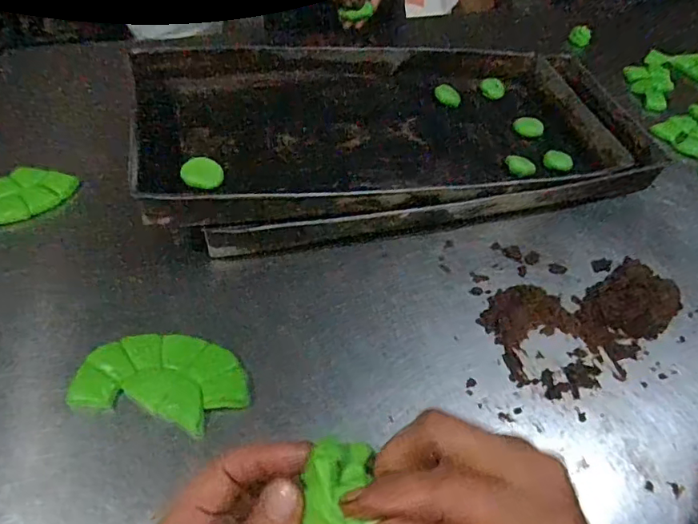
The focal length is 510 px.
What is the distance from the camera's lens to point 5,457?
0.573 meters

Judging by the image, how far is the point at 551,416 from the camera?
646 millimetres

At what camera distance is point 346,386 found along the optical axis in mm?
669

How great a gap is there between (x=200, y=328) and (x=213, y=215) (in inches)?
6.36

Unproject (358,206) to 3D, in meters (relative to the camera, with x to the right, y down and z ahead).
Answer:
(0.014, -0.086, 0.789)

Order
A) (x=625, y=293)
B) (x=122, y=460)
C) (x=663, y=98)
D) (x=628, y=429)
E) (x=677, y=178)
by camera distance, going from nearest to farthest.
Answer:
(x=122, y=460) < (x=628, y=429) < (x=625, y=293) < (x=677, y=178) < (x=663, y=98)

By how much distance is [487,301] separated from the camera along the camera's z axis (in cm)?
75.5

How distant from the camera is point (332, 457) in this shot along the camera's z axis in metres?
0.215

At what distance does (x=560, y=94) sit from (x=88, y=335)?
0.938m

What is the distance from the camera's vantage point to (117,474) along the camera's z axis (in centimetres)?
56.3

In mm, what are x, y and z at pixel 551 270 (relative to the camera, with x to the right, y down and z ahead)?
(319, 13, 808)

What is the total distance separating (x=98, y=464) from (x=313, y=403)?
0.823 ft

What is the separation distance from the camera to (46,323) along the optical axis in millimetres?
670

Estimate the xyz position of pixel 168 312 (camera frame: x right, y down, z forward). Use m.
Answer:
(-0.245, 0.069, 0.693)

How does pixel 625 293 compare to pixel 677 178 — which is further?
pixel 677 178

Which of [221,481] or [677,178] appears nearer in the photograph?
[221,481]

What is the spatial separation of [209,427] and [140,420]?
7.9 cm

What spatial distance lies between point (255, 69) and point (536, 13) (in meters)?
2.136

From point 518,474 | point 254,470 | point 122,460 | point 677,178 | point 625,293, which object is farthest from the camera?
point 677,178

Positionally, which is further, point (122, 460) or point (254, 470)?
point (122, 460)

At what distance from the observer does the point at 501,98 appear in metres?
1.052

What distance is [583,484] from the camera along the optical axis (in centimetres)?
60.2

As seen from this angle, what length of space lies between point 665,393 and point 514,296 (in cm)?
22.8
